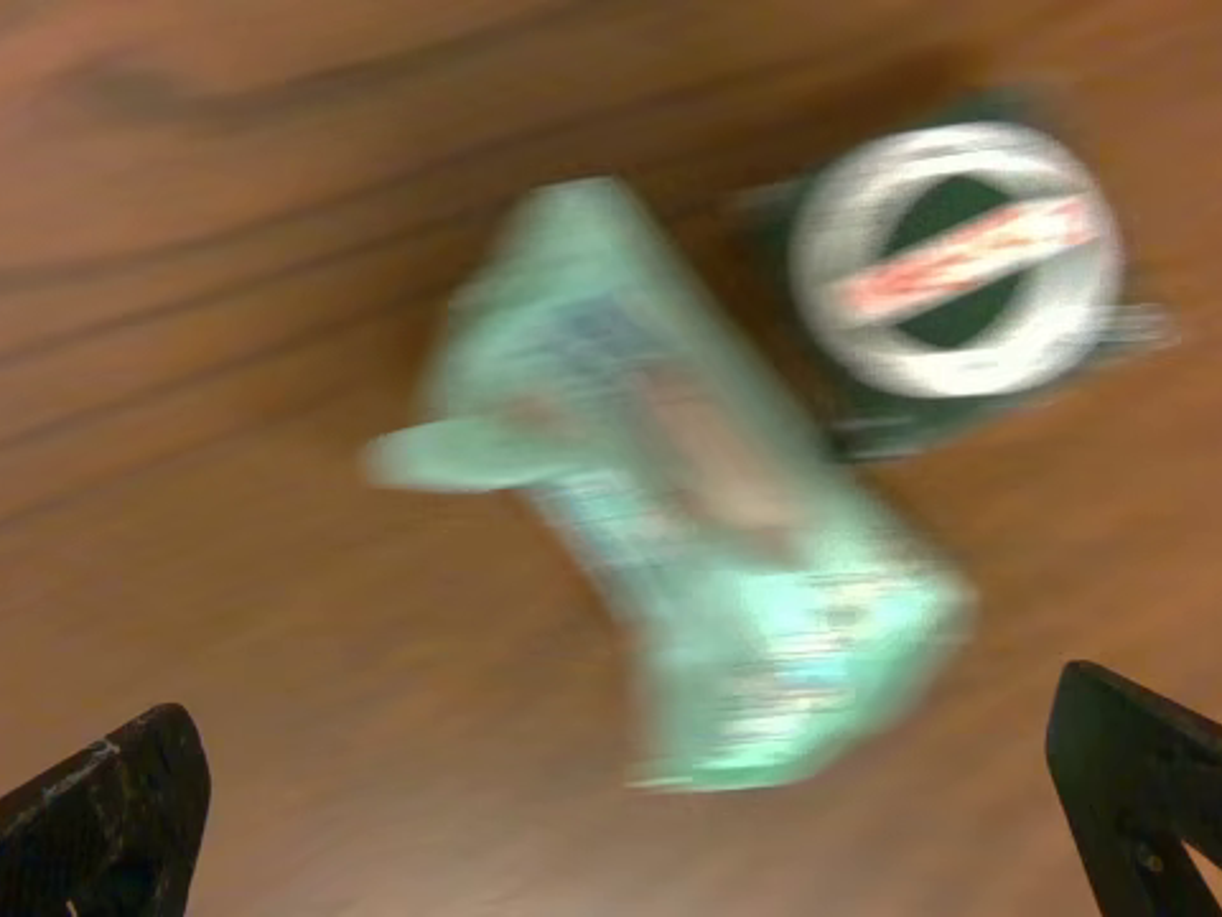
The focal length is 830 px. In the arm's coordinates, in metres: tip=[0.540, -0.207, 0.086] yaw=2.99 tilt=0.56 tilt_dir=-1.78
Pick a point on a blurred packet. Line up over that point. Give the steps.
Blurred packet: pixel (673, 533)
Spot straight below the gripper: (590, 664)
Error right in the image ≈ 0.016 m
Error up in the image ≈ 0.028 m
Image right, in the arm's axes = (cos(yaw), sin(yaw)) = (cos(2.99), sin(2.99)) = (-0.989, 0.151)
Image up, in the arm's axes = (-sin(yaw), cos(yaw)) = (-0.151, -0.989)
Move = error right × image right + error up × image up = 0.016 × (-0.989, 0.151) + 0.028 × (-0.151, -0.989) = (-0.020, -0.025) m
New position = tip + move = (0.540, -0.207) + (-0.020, -0.025) = (0.520, -0.232) m
Distance to move = √((-0.020)² + (-0.025)²) = 0.032 m
Lined up before the move (within 0.02 m)? 0.032 ≥ 0.02, so no
